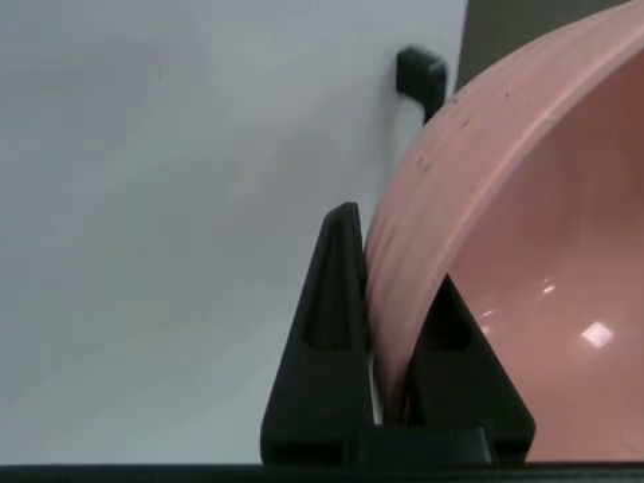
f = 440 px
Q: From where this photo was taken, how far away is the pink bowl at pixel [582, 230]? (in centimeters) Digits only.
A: 14.6
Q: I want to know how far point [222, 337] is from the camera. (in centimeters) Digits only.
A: 25.1
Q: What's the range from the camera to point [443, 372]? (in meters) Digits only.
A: 0.072
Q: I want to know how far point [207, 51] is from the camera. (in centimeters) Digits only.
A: 16.2
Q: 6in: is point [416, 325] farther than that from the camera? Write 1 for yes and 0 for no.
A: 0
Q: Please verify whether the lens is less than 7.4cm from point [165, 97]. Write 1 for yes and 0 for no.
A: 0
